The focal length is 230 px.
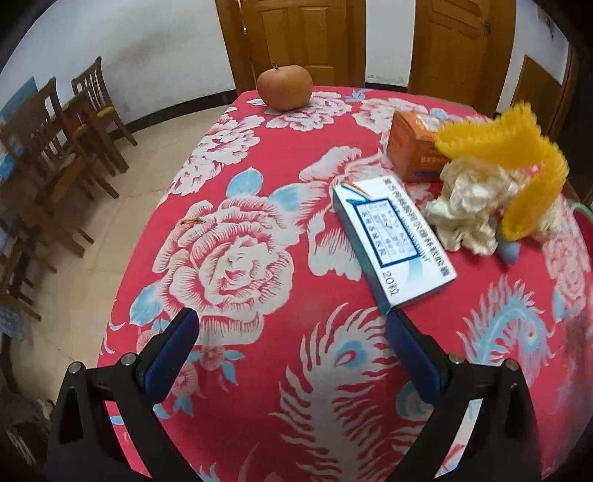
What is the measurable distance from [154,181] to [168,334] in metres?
1.359

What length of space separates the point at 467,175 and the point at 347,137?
0.453 feet

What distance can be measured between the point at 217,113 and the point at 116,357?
1823mm

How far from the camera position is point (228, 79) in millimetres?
1364

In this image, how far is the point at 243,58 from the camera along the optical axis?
1.270m

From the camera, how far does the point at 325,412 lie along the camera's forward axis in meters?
0.095

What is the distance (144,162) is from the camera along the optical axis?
1279mm

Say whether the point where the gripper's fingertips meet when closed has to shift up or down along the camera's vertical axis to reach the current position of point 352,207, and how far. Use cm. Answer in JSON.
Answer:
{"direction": "up", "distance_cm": 5.9}

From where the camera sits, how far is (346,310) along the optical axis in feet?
0.411

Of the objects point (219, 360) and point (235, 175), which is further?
point (235, 175)

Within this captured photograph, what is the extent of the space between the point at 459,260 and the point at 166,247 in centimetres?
22.3

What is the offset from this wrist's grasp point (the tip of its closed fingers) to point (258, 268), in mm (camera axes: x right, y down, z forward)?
(-22, -19, 15)

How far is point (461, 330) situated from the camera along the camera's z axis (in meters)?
0.107

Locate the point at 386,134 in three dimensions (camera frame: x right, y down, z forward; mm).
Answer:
(103, -123, 216)

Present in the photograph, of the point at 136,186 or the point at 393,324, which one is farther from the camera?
the point at 136,186

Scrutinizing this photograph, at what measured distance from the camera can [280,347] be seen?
118 mm

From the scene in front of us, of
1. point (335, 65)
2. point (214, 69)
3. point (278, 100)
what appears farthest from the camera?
point (335, 65)

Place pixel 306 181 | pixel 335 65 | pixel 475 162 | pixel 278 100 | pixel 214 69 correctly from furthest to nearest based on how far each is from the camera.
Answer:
pixel 335 65
pixel 214 69
pixel 278 100
pixel 306 181
pixel 475 162

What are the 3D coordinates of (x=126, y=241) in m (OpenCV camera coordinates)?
(-0.828, -0.016, 0.910)

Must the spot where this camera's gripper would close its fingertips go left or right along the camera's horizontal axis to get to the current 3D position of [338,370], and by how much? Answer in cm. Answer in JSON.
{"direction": "right", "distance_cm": 2.4}

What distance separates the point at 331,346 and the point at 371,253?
5.7 centimetres

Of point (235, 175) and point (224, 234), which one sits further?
point (235, 175)

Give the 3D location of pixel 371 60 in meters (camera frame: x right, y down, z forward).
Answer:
(0.562, -1.331, 1.173)

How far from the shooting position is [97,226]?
1010 millimetres

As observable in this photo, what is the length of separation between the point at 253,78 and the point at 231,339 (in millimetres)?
2065

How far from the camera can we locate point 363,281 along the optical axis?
0.134 meters

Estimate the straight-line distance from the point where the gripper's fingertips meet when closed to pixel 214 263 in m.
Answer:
0.062
